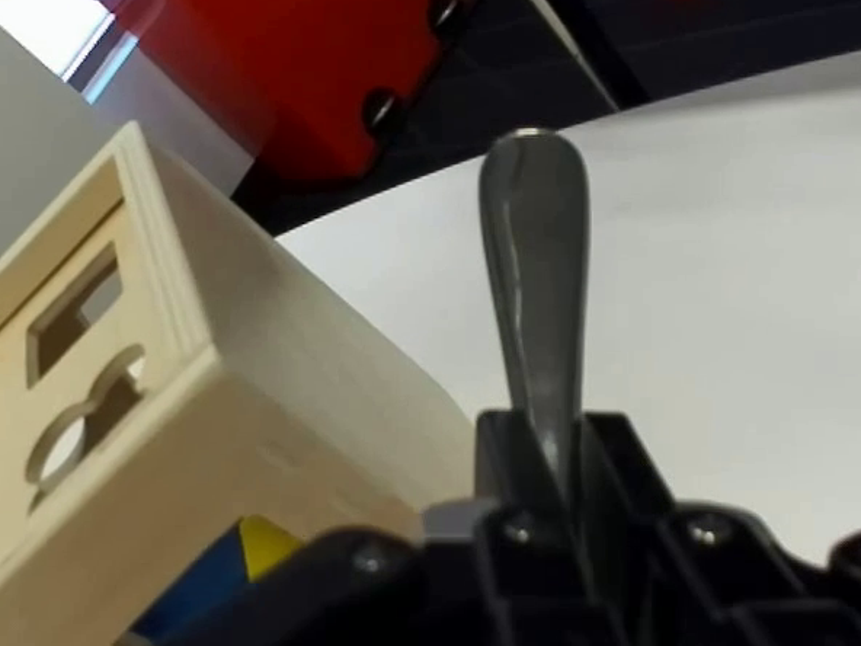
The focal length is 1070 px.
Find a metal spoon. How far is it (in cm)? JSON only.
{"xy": [533, 175], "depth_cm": 17.2}
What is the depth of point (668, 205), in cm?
33.6
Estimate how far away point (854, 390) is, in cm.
25.4
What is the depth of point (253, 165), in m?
2.260
